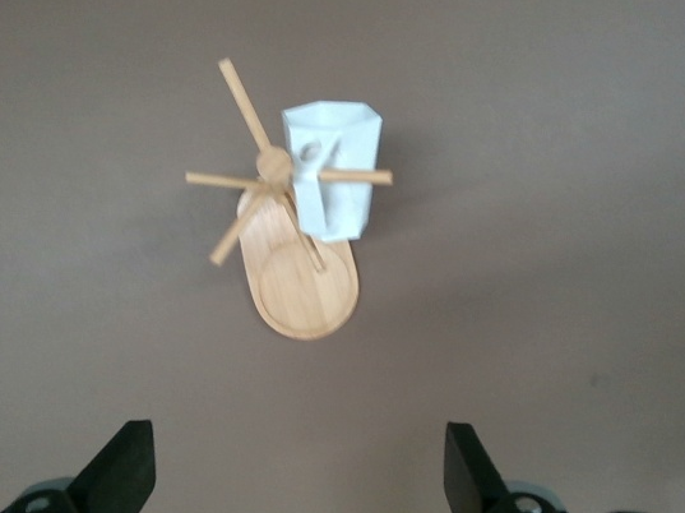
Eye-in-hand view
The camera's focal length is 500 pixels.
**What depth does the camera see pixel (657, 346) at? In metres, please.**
0.697

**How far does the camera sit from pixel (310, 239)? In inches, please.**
23.5

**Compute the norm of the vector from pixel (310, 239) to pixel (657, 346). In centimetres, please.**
51.3

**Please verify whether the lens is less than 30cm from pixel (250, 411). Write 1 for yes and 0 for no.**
0

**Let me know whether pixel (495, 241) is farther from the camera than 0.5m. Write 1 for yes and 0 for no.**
1

